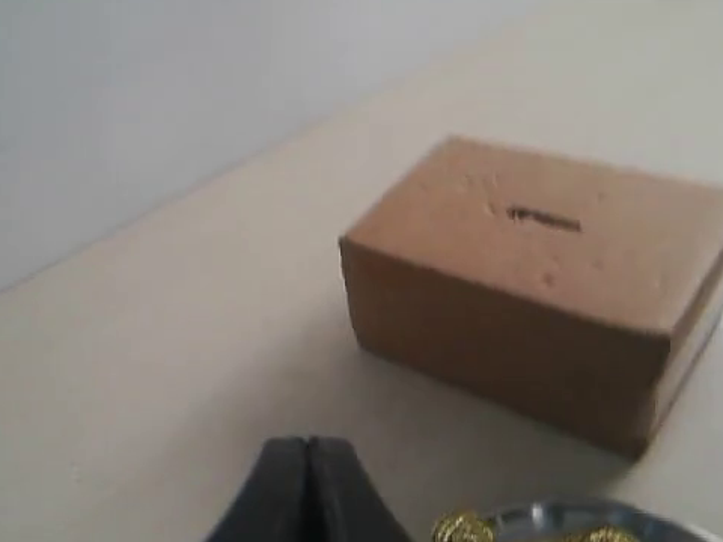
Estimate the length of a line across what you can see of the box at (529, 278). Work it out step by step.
Actual span ≈ 15.5 cm
Edge pixels: (482, 395), (577, 162)
Apparent span = sqrt((577 - 482)^2 + (395 - 162)^2) = 252 px
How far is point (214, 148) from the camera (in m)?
0.727
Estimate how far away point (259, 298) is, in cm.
59.1
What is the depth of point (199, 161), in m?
0.724
